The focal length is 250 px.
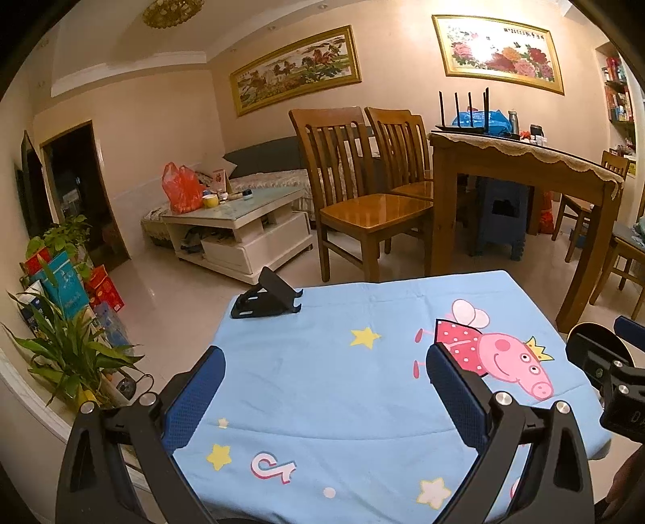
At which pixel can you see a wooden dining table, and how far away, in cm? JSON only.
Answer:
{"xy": [520, 169], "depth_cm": 59.0}

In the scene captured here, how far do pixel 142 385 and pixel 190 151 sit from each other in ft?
10.141

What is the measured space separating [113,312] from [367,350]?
5.014 feet

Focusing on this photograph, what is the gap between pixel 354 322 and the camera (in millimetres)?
417

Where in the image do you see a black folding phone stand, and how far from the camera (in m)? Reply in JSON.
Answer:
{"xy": [267, 300], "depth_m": 0.488}

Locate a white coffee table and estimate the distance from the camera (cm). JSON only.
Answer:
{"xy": [237, 226], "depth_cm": 119.8}

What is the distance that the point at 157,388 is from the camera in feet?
2.737

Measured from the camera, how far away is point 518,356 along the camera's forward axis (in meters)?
0.278

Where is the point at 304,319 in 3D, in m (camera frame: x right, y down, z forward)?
(-0.036, 0.076, 0.444)

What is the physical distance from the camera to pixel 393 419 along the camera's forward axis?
25.6 cm

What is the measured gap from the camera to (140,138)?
81.56 inches

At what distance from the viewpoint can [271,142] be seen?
263.0cm

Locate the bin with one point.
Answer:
(597,328)

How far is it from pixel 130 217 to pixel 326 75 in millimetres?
2789

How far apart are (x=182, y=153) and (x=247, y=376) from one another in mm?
3435

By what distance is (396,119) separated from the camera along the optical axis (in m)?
1.246

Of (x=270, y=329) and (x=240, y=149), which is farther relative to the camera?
(x=240, y=149)

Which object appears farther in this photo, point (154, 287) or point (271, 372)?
point (154, 287)

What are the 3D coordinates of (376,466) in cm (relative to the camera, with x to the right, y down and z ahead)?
(5.7, 20.7, 20.8)

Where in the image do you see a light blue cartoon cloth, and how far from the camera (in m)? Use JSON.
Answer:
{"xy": [322, 386], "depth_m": 0.317}

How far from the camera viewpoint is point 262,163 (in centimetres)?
278.5

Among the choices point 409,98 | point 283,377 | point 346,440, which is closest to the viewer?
point 346,440
